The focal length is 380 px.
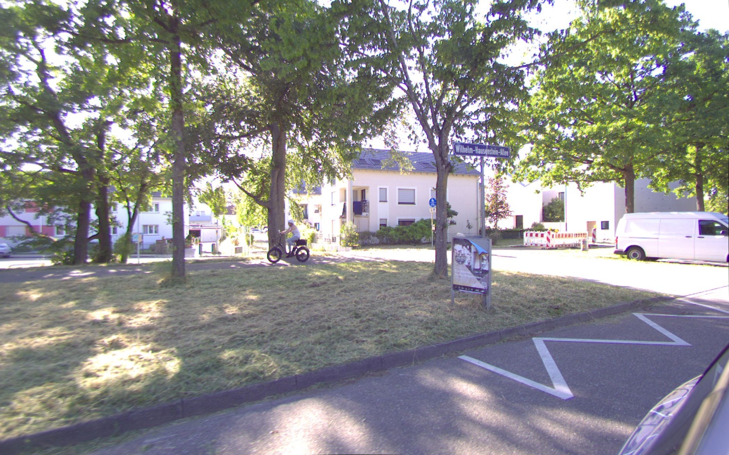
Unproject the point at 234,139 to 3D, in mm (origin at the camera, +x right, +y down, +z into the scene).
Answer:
(-7170, -4626, 21563)

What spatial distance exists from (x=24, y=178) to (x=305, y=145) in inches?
580

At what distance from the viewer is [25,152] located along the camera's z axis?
1944 cm

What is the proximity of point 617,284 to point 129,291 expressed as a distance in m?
11.1

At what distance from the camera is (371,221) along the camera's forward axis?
117 ft

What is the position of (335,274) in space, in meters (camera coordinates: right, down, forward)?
(-0.65, 1.31, 10.05)

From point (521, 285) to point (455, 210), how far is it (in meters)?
28.1

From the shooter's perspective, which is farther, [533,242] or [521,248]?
[533,242]

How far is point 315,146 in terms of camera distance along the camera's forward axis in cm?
2057

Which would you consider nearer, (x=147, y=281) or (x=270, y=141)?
(x=147, y=281)

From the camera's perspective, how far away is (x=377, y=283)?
8198 millimetres

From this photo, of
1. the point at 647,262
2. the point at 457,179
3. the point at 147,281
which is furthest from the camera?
the point at 457,179

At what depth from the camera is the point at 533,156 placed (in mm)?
22730

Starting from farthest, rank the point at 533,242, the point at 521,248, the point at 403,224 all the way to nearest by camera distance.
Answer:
the point at 403,224, the point at 533,242, the point at 521,248

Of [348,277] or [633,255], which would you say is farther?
[633,255]

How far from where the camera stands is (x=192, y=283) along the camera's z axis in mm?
8603

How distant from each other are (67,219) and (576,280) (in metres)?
21.0

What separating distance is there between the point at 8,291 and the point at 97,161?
40.9ft

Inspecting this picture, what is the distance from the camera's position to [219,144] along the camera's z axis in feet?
59.3

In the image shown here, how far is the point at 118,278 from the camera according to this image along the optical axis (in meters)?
9.70

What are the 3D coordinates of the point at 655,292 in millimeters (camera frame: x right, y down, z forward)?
(6173, 1405, 7865)

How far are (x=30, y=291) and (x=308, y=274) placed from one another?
18.6 feet

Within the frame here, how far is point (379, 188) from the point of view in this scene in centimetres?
3576
